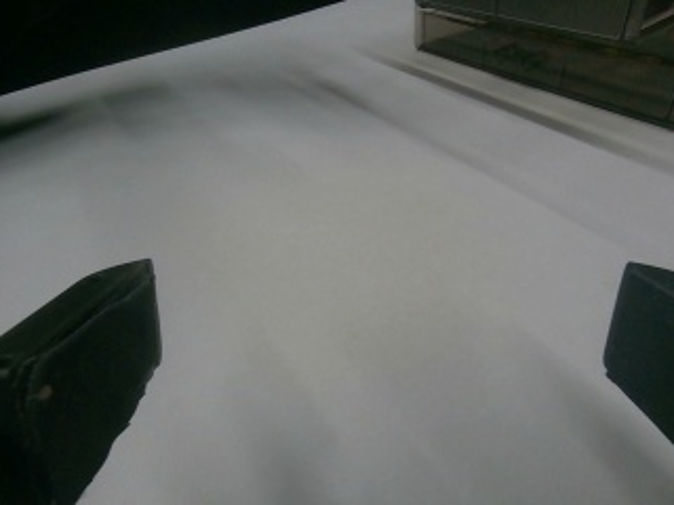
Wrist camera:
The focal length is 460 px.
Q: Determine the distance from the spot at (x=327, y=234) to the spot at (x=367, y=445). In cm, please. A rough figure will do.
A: 11
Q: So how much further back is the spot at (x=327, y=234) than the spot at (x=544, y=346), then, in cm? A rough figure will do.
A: 6
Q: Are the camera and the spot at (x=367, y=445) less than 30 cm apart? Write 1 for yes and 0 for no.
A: 1
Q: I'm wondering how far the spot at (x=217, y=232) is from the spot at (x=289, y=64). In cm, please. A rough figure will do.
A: 25
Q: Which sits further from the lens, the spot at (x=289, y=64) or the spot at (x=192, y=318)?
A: spot at (x=289, y=64)
